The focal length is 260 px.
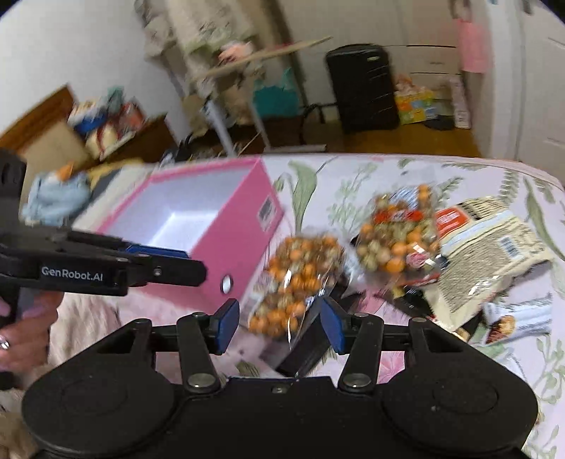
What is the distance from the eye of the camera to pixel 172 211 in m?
0.544

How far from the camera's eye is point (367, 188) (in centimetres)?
39.6

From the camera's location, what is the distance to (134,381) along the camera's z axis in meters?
0.051

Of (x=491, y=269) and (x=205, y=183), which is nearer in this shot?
(x=491, y=269)

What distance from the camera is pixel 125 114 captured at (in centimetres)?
122.9

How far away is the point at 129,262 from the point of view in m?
0.147

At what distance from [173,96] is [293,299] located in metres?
2.015

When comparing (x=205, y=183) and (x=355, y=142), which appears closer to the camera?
(x=205, y=183)

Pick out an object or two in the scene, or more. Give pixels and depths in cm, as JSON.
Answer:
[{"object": "pale printed bag", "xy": [494, 247], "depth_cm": 20.1}, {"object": "folding table", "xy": [268, 54], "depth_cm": 77.2}]

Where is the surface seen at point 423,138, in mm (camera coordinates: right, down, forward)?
(817, -601, 1230)

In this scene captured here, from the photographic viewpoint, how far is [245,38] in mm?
1288

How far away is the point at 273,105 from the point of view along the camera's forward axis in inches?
56.61

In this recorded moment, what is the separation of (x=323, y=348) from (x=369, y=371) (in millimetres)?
203

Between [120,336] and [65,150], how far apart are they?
1.552 m

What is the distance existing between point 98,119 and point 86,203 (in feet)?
1.859

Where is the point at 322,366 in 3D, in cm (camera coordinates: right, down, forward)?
(4.3, 11.9, 23.8)

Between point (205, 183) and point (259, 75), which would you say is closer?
point (205, 183)

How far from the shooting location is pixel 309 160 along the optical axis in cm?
51.8
